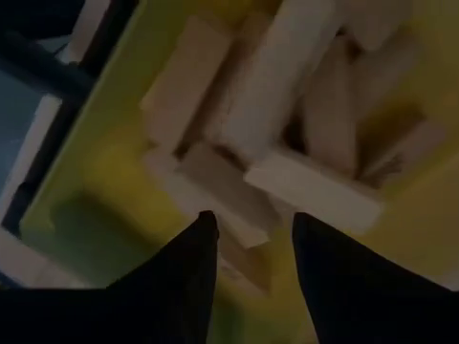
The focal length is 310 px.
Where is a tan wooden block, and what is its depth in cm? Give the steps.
Location: (410, 151)
Edges: (394, 144), (412, 166)
Size in pixels = sqrt((412 - 394)^2 + (166 - 144)^2) = 28 px
Real size: about 1.6 cm
Distance = focal length * real size / size in pixels = 310 * 1.6 / 28 = 17.7 cm
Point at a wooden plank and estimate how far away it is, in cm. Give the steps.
Location: (329, 118)
Edges: (325, 54), (332, 168)
Size in pixels = sqrt((332 - 325)^2 + (168 - 54)^2) = 114 px
Real size: about 5.9 cm
Distance = focal length * real size / size in pixels = 310 * 5.9 / 114 = 16.0 cm
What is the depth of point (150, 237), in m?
0.269
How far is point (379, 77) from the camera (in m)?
0.157
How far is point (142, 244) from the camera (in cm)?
26.4
